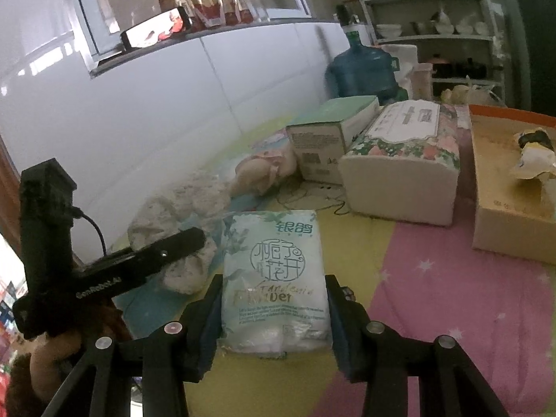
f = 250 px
> Taking horizontal pixel position as a number rising toward the right, does the pale blue tissue pack at [276, 283] score higher than the floral tissue block at [405, 160]?
no
> In which direction, rightward or leftward from the camera, would a sideways sweep of the pale blue tissue pack at [276, 283] bring it into contact with the floral tissue block at [405, 160]?
rightward
> Suppose the image is rotated 180 degrees. Which of the pale blue tissue pack at [276, 283] or the floral tissue block at [405, 160] would end up nearer the top edge?
the pale blue tissue pack
